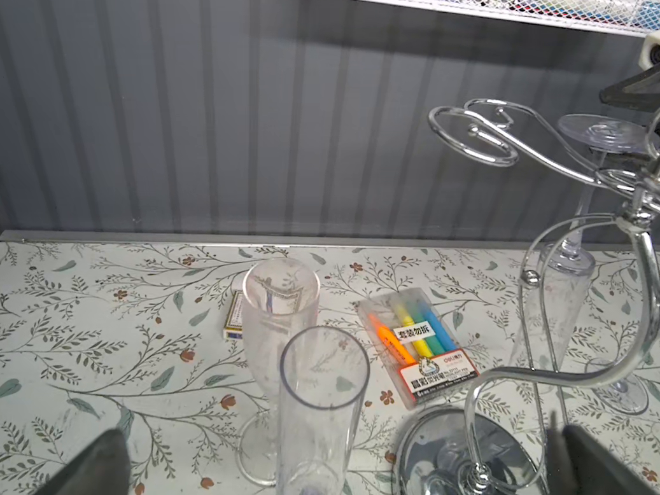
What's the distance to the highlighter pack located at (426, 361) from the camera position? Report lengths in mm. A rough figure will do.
500

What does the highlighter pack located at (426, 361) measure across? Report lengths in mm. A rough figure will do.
90

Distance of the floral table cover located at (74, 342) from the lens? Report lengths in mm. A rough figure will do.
480

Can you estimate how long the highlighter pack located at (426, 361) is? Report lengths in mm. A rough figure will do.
136

